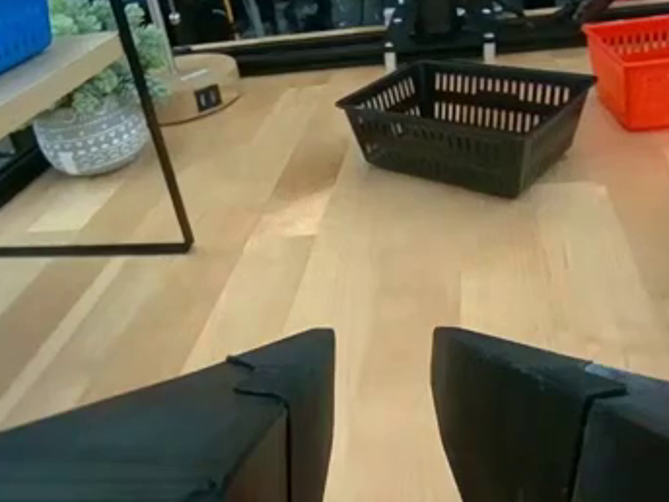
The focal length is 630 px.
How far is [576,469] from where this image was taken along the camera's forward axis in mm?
63

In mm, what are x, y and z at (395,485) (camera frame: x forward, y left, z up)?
(278, -27, -104)

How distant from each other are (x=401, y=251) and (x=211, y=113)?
1.351ft

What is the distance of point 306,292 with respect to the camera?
411mm

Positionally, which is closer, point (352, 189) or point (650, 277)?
point (650, 277)

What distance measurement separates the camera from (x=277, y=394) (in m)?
0.064

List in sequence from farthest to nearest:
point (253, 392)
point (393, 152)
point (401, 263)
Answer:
1. point (393, 152)
2. point (401, 263)
3. point (253, 392)

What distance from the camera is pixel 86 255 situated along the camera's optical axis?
0.490m

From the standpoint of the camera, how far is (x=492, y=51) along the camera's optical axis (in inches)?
29.32

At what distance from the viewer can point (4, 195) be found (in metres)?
0.613

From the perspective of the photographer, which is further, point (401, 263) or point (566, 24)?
point (566, 24)

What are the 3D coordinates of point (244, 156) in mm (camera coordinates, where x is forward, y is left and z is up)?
(625, 90, 94)

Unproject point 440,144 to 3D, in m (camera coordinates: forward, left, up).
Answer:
(0.480, -0.080, 0.080)

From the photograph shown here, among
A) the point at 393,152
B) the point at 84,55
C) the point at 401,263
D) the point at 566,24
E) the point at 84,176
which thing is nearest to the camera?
the point at 84,55

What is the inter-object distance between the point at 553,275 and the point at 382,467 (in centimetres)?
17.5

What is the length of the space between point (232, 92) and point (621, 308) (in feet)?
1.819

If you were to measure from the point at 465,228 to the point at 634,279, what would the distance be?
4.57 inches

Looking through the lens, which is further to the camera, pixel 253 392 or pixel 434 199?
pixel 434 199

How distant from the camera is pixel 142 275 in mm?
456

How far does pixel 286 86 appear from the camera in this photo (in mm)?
812

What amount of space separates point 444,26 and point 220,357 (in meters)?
0.508

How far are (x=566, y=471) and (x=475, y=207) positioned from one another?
418mm

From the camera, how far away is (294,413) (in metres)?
0.065
